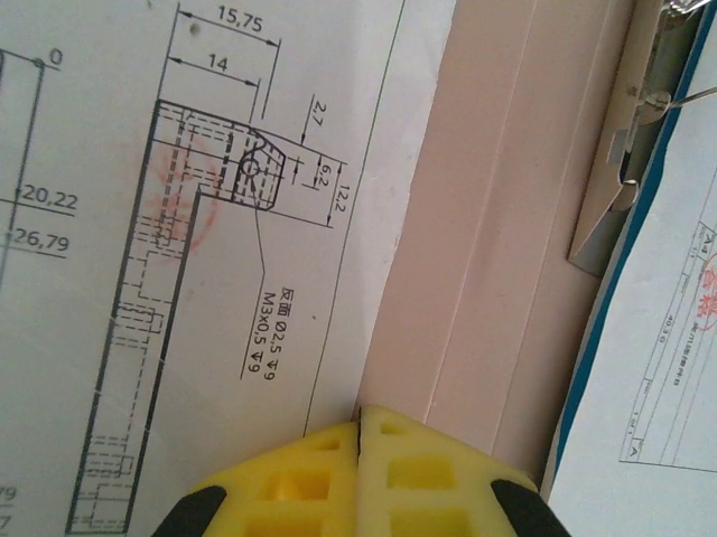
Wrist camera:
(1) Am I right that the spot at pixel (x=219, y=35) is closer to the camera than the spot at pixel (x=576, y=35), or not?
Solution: yes
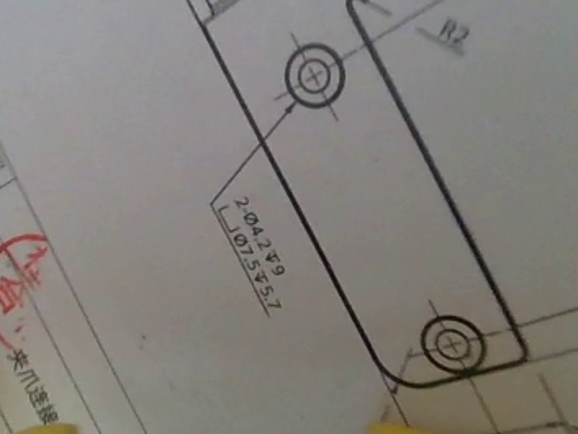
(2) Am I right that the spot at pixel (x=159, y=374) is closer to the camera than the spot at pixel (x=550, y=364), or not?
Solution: no
